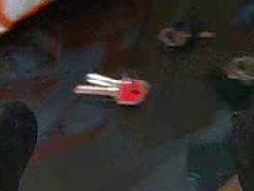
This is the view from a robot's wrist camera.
The actual distance between the surface at 164,77 and the red-headed keys at 117,91 is close to 4.7 centimetres.
For the surface at 164,77 versus the surface at 111,170, closer to the camera is the surface at 111,170.
The red-headed keys at 117,91 sits 28.9 centimetres from the camera.
The distance between the lens and the surface at 193,82 is 31.4 centimetres.
The z-distance from the camera to the surface at 134,115 is 28.9 centimetres.
